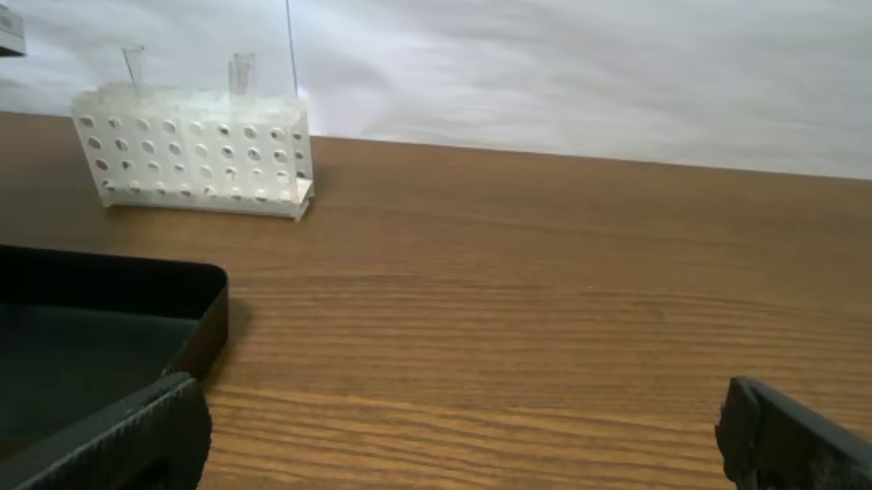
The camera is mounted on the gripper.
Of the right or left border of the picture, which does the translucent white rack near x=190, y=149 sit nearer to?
left
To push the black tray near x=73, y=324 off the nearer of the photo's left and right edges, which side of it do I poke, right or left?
right
